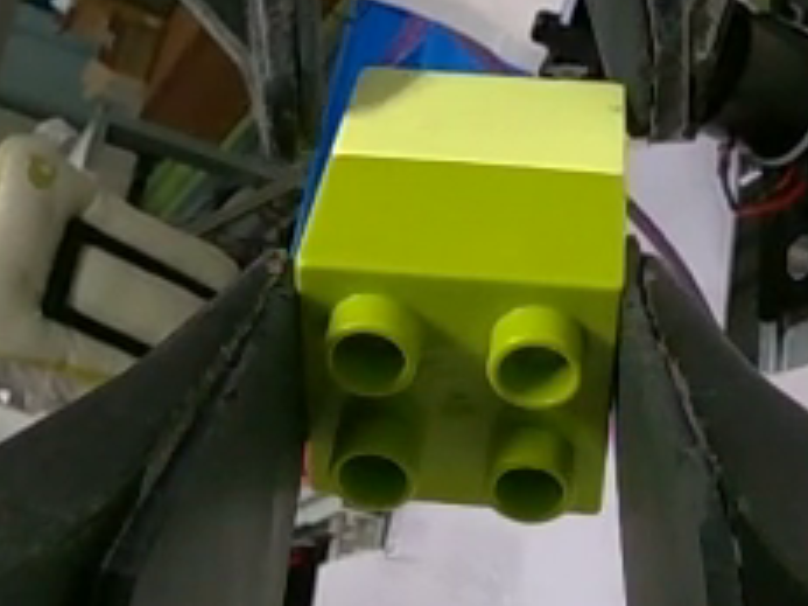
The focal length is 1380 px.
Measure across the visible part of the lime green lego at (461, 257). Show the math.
True span ≈ 4.8 cm
Edge pixels: (446, 497), (474, 75)
Span in the image = √((474 − 446)² + (497 − 75)²) = 423 px
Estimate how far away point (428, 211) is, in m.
0.138
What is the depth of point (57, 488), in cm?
8.2
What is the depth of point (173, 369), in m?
0.104
